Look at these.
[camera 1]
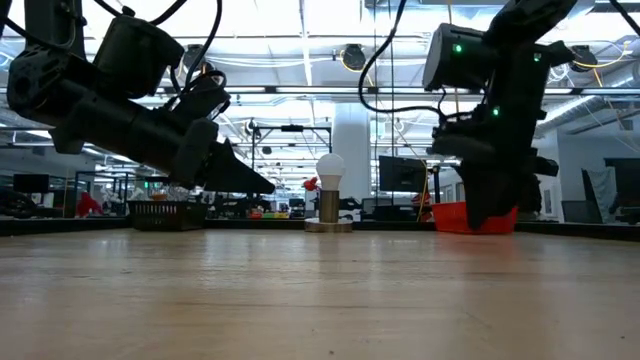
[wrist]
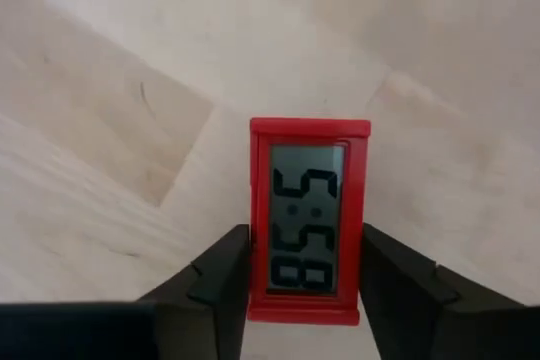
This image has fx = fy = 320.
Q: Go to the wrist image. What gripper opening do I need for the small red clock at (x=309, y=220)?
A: around 3.3 cm
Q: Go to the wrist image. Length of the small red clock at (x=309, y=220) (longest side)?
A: around 6.0 cm
